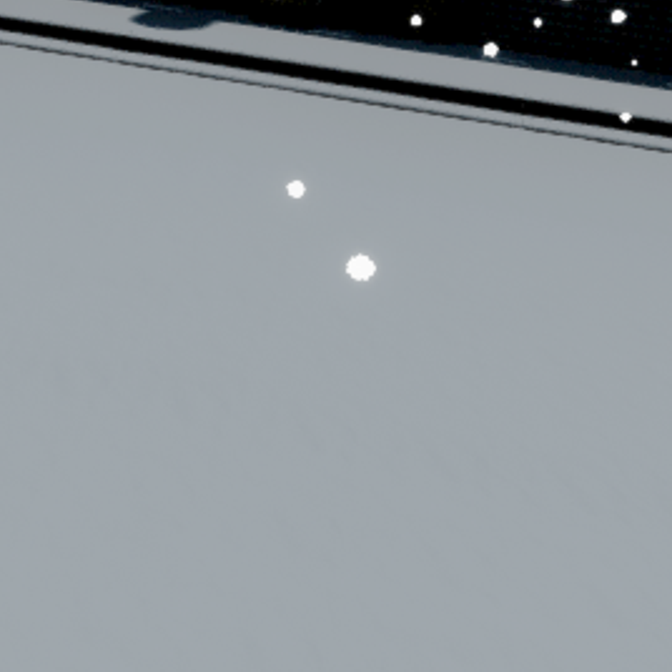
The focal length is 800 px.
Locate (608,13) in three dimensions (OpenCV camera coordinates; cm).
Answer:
(391, -475, 1198)

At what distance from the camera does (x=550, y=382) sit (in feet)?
15.6

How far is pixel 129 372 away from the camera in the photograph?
4.15m

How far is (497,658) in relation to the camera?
306 cm

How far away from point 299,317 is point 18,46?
697 cm

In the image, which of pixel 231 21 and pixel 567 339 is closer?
pixel 567 339

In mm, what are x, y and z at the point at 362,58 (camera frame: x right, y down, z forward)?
(303, -3667, 10462)

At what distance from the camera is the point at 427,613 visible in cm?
317

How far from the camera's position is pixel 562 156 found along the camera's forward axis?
880cm

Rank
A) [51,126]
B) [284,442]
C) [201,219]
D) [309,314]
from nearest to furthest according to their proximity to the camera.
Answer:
1. [284,442]
2. [309,314]
3. [201,219]
4. [51,126]

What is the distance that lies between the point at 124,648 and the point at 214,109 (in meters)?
6.76

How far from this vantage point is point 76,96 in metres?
8.16

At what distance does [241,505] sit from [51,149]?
15.0 ft

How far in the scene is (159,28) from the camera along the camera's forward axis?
10.4m

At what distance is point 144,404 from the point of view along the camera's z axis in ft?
12.9

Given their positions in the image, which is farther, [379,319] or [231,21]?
[231,21]

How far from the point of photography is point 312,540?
11.1ft

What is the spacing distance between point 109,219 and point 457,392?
2.85m

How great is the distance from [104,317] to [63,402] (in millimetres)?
825

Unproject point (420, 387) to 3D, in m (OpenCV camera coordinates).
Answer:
(0.43, 0.27, 4.48)

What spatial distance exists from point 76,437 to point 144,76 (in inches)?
265

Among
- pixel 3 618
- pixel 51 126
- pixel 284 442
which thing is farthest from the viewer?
pixel 51 126

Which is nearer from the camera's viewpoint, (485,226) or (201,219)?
(201,219)
